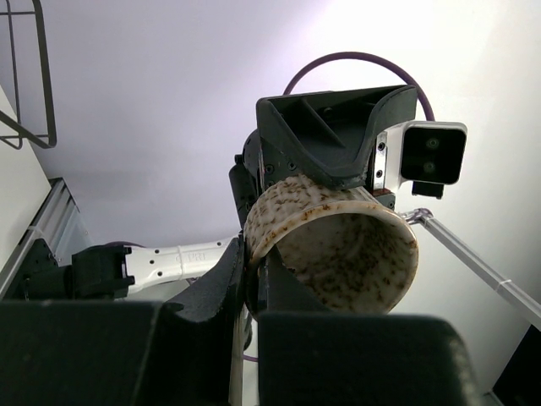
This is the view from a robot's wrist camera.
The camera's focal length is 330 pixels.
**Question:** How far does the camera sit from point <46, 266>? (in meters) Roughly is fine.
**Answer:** Close to 0.55 m.

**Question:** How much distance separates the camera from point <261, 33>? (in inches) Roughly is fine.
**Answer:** The camera is 25 in from point <261, 33>.

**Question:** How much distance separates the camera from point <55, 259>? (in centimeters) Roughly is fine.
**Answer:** Close to 58 cm.

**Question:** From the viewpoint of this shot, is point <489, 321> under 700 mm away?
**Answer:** No

